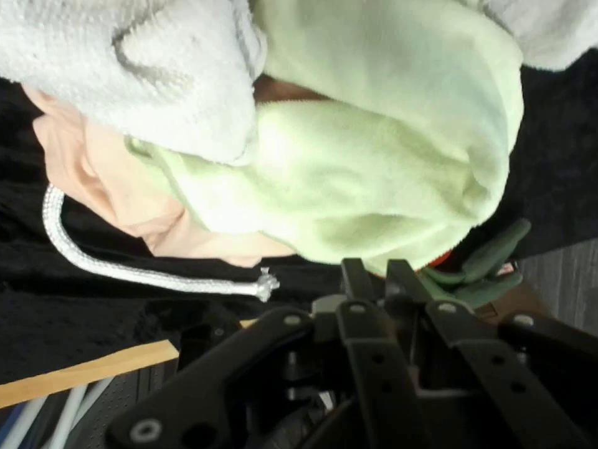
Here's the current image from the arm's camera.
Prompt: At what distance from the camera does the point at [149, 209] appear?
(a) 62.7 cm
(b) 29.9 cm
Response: b

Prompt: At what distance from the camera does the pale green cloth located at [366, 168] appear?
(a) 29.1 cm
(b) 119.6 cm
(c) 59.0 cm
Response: a

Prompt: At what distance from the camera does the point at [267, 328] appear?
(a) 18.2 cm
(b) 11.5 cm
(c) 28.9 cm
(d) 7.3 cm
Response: b

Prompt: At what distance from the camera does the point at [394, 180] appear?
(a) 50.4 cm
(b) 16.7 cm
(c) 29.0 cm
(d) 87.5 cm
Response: c

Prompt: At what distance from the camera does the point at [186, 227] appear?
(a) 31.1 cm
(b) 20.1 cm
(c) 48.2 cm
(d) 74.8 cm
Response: a

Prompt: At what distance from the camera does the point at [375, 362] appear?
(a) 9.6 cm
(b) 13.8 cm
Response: a

